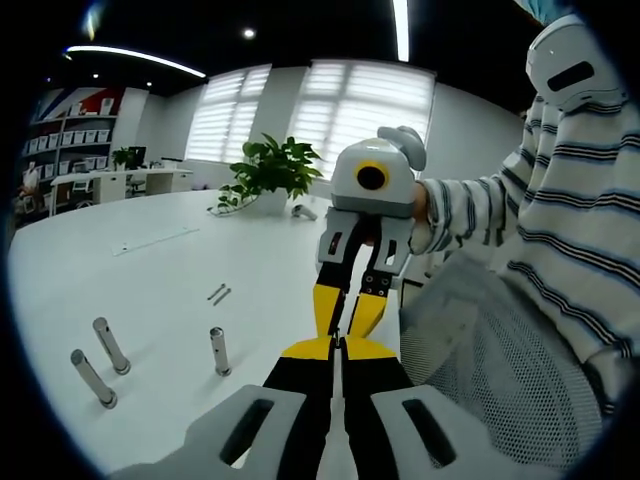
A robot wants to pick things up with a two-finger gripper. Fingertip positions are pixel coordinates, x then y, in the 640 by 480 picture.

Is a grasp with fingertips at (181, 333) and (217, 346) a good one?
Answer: No

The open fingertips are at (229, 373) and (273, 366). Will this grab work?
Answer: No

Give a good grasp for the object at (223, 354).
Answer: [[193, 350], [246, 352]]

